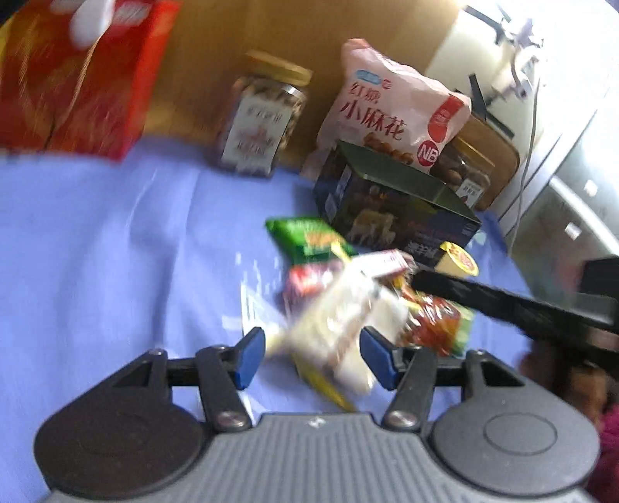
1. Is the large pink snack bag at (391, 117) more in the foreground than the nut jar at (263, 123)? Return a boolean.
false
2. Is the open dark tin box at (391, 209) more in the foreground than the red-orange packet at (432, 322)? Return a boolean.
false
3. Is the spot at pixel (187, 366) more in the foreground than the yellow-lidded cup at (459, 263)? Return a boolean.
true
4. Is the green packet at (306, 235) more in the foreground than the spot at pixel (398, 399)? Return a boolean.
false
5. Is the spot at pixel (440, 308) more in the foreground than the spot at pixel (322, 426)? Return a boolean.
false
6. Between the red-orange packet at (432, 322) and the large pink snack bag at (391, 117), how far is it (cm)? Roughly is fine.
about 29 centimeters
